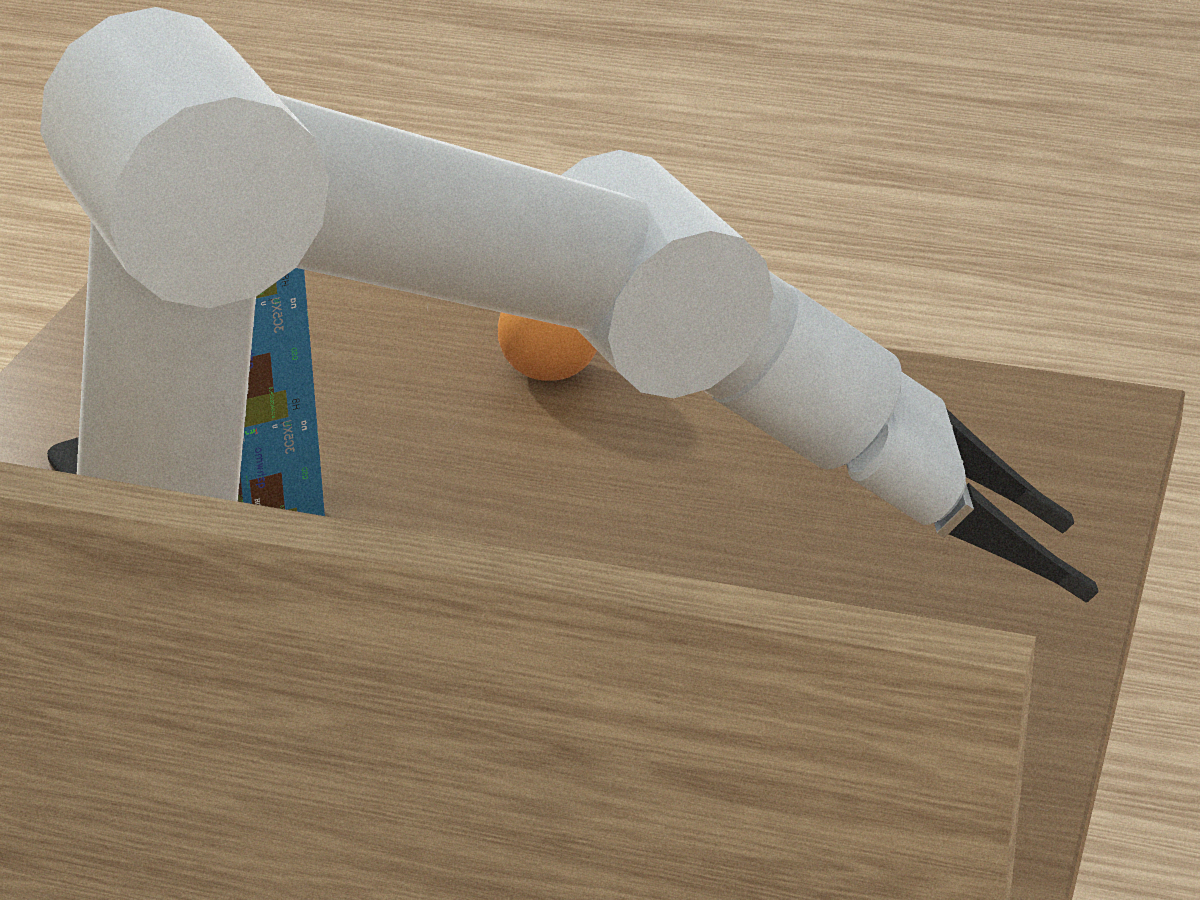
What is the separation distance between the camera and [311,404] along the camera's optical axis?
63.95 inches

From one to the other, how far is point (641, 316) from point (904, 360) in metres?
0.556

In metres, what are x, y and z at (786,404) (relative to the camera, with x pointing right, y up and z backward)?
(0.098, 0.024, -1.370)

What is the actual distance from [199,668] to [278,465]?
734mm

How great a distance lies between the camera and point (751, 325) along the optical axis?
1343mm

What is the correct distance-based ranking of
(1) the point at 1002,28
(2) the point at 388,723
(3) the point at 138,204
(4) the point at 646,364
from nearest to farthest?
(2) the point at 388,723 → (3) the point at 138,204 → (4) the point at 646,364 → (1) the point at 1002,28

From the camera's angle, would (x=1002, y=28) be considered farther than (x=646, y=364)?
Yes

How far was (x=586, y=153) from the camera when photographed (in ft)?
13.316

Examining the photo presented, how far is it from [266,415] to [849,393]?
0.414m

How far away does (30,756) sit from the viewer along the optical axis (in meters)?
0.957

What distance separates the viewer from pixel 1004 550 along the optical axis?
4.687 feet

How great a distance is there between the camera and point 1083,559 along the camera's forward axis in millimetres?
1625

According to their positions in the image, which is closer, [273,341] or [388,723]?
[388,723]

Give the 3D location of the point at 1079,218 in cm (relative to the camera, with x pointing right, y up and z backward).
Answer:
(70.7, 34.1, -385.8)

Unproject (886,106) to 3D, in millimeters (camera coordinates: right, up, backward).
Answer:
(458, 549, -4187)

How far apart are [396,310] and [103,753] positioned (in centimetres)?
97.7

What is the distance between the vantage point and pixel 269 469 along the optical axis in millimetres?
1635

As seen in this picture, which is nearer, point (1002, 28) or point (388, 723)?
point (388, 723)

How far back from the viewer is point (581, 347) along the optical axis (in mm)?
1781

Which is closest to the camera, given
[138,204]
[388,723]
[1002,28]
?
[388,723]

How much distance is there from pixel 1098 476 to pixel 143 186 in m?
0.836

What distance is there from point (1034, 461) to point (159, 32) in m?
0.797

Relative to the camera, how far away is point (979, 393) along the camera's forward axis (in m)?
1.792
